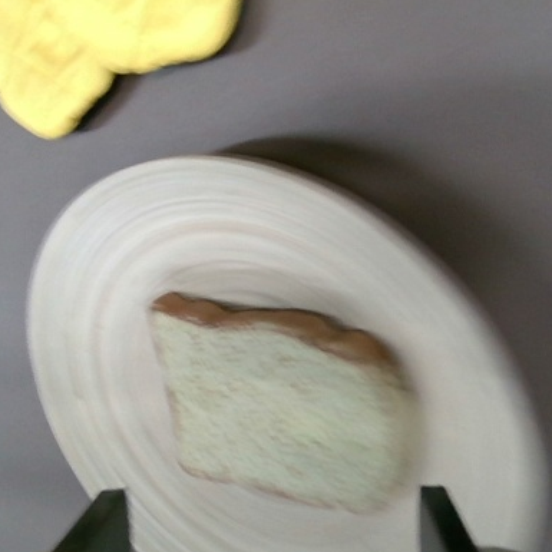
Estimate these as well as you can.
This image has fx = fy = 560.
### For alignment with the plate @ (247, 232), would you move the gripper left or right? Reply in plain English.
The plate is positioned to the gripper's left.

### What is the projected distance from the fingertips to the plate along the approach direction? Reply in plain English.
Along the gripper's pointing direction, the plate lies ahead of the fingertips by 0.117 meters.

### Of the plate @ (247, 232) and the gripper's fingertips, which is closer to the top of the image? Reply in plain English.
The plate @ (247, 232) is nearer the top of the image than the gripper's fingertips.

